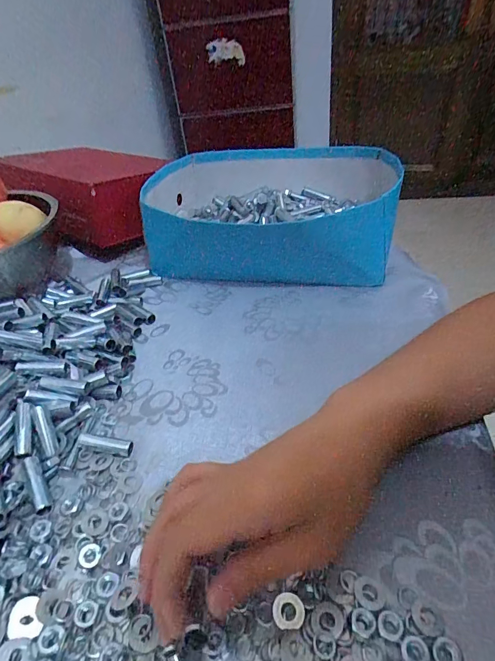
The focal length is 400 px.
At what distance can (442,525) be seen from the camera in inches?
9.41

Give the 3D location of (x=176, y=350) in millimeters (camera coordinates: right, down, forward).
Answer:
(-68, 20, 387)

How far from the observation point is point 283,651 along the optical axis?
0.198 m

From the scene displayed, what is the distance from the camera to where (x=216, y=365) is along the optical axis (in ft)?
1.202

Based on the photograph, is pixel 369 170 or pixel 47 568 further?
pixel 369 170

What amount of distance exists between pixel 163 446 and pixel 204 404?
0.048 m

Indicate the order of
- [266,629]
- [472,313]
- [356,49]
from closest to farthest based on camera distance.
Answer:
[266,629]
[472,313]
[356,49]

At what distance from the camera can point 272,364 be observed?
360mm

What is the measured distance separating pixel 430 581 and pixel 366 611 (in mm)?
42

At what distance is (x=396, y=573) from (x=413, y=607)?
0.056 ft

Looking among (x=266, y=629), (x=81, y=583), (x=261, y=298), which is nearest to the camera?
(x=266, y=629)

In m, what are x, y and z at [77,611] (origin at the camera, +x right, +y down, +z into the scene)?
(-0.092, 0.153, 0.217)

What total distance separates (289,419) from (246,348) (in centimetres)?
9.7

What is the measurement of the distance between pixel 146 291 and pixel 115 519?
27.8 centimetres

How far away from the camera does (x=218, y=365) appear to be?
1.201ft

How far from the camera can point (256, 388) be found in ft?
1.121

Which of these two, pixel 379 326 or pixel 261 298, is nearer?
pixel 379 326

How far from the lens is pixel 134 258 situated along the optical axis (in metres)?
0.541

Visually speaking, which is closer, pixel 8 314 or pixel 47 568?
pixel 47 568

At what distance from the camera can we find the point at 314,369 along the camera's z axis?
35.6 centimetres

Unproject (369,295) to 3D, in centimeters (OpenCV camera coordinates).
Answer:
(13.3, -3.8, 43.5)

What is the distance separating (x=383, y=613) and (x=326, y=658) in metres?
0.036

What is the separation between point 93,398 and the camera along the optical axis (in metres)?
0.340
